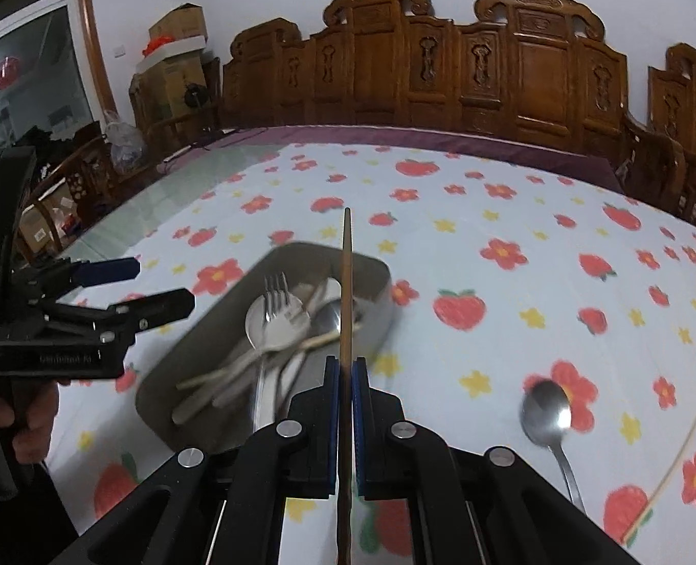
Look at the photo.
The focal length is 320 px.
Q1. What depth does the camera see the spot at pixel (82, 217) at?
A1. 90.8 cm

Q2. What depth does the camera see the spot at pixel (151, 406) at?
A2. 19.0 cm

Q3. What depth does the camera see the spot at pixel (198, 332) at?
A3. 23.3 cm

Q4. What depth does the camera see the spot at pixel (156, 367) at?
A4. 19.9 cm

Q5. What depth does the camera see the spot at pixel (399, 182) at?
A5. 49.6 cm

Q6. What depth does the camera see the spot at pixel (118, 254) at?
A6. 47.4 cm

